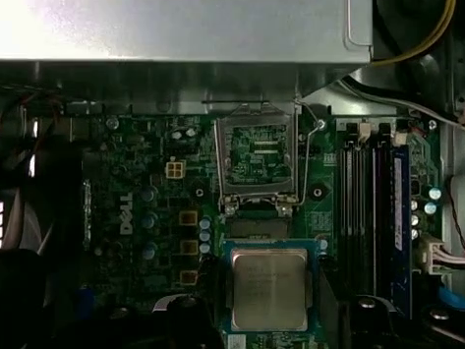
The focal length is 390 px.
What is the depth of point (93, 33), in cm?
10.8
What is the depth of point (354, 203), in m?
0.246
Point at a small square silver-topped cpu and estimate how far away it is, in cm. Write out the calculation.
Location: (270, 297)
Edges: (269, 249), (269, 330)
Apparent size = 330 − 249 = 81 px
Actual size ≈ 3.2 cm
Depth = focal length × actual size / apparent size = 390 × 3.2 / 81 = 15.4 cm
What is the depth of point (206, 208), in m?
0.247
